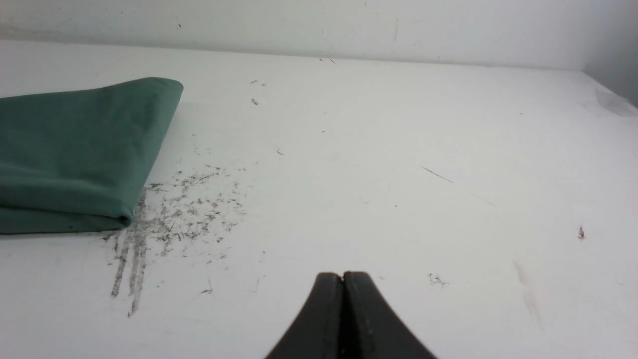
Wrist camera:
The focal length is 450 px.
How much distance lies between the spot at [24, 50] and the spot at [35, 232], point to point in inches?
Answer:
19 in.
Is the gap between the camera and the spot at [333, 155] smaller than 41 in? Answer yes or no.
Answer:
Yes.
So how far away from us is the spot at [516, 147] in this picture in inches?
Answer:
20 in.
